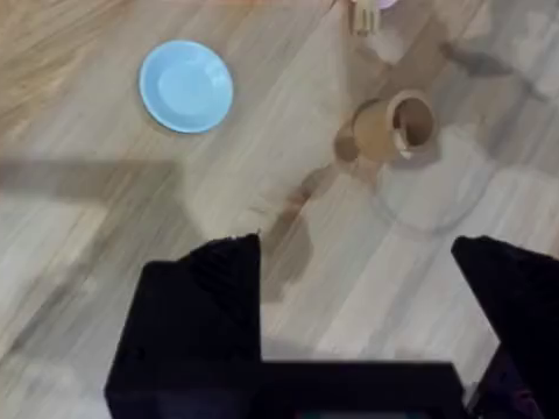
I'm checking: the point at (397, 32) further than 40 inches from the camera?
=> no
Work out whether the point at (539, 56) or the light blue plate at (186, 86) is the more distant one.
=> the point at (539, 56)
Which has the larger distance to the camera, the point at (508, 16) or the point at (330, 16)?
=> the point at (508, 16)
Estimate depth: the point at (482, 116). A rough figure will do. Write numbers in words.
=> nineteen inches
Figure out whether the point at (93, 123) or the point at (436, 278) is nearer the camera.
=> the point at (93, 123)
